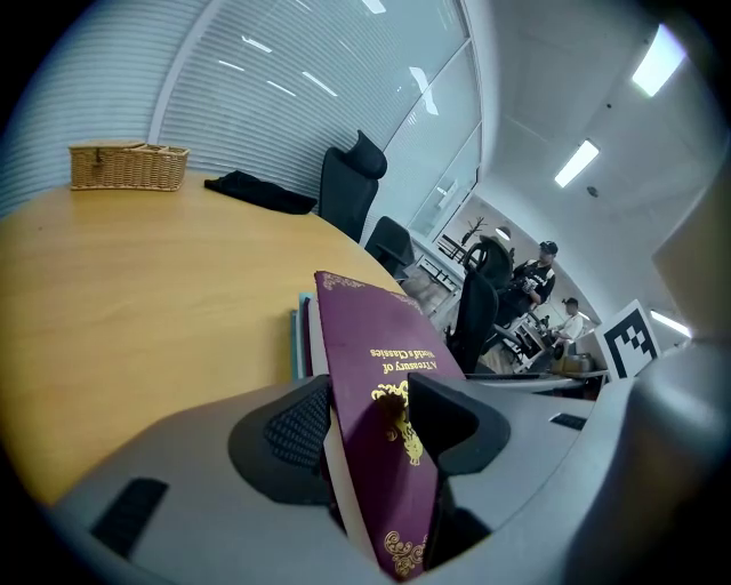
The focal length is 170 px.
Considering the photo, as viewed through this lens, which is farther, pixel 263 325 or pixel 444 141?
pixel 444 141

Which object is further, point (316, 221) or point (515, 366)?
point (515, 366)

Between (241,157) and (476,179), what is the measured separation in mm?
3804

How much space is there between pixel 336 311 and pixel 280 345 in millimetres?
93

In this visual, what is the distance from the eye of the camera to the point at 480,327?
1.728 ft

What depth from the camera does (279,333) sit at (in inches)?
6.76

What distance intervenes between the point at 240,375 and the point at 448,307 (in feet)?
5.45

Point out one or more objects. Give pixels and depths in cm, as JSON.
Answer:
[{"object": "book", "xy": [378, 377], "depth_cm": 10.2}]

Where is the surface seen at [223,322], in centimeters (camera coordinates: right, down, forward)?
(-14.2, 3.2, 14.2)

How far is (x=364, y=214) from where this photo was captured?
100.7 cm

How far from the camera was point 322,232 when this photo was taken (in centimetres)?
47.4

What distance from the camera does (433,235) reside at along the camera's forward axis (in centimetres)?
316.1

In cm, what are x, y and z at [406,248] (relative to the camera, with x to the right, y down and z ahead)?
(26.9, -29.0, 113.9)

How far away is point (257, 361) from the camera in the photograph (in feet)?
0.45

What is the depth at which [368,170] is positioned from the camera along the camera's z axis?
0.79 metres

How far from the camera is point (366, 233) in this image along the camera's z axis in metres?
1.43

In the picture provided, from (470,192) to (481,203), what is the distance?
36.4 cm

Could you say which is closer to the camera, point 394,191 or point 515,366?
point 394,191
